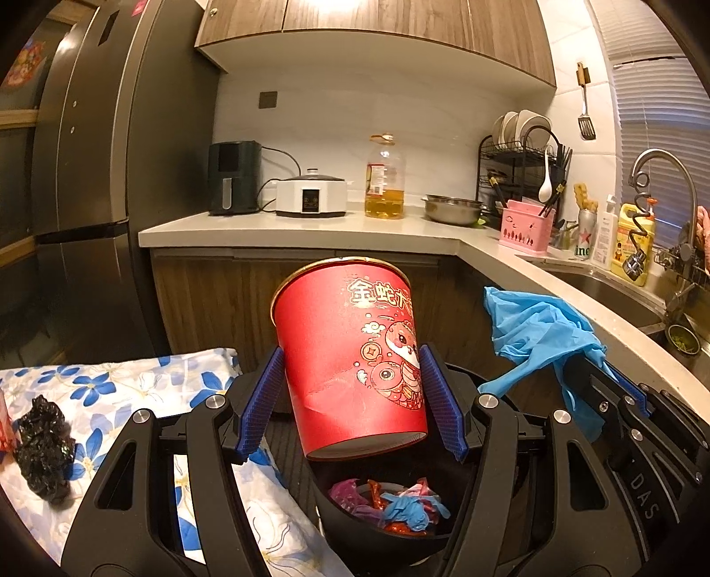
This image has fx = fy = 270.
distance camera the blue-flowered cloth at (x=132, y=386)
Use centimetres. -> 29.4 cm
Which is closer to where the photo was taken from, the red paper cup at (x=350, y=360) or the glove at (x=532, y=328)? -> the red paper cup
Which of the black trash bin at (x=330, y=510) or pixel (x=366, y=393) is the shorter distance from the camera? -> pixel (x=366, y=393)
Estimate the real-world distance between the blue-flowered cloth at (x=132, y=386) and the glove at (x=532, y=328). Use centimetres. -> 49.7 cm
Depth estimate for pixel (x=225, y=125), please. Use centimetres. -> 103.7 cm
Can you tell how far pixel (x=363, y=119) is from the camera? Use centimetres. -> 107.4 cm
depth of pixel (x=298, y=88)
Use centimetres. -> 100.5 cm
